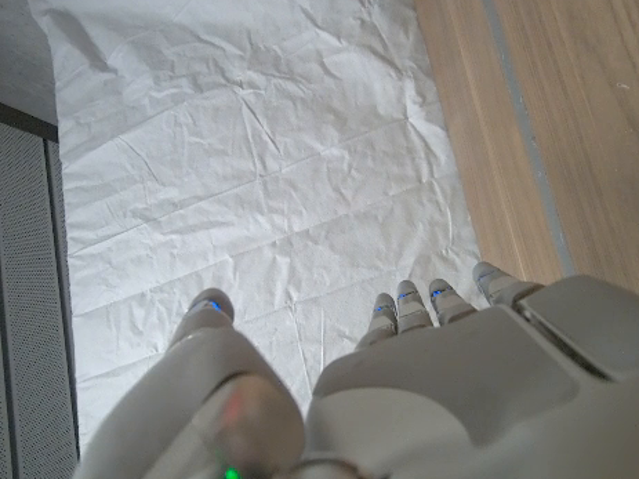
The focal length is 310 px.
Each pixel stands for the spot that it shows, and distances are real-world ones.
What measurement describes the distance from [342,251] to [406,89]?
0.292 m

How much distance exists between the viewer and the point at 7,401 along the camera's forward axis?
3.797 ft

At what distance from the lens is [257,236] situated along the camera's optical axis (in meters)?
0.599

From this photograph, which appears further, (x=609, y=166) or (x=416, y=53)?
(x=416, y=53)

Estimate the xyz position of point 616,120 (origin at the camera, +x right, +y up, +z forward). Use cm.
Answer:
(15.1, 5.6, 14.4)

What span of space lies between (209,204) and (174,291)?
173 millimetres

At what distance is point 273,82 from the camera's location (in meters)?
0.634

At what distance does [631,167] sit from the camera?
14.0 cm

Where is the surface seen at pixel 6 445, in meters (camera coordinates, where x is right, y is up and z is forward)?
(-1.050, -0.643, 1.119)

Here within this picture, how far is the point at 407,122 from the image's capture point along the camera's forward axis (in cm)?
54.5

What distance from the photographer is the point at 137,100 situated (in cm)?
73.2

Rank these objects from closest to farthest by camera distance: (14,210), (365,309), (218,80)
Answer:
(365,309) < (218,80) < (14,210)

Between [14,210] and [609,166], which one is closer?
[609,166]

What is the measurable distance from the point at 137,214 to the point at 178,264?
5.71 inches

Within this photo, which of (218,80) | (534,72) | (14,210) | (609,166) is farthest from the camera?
(14,210)

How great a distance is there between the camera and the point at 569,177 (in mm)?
193

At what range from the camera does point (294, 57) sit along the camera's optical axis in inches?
24.69

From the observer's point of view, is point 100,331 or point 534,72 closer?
point 534,72

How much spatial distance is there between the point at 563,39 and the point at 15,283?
1.722m

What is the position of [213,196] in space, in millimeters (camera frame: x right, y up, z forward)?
(-208, 77, 639)

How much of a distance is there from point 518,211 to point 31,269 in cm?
170.3

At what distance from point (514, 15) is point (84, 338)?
0.854 m

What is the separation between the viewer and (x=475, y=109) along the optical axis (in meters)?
0.356
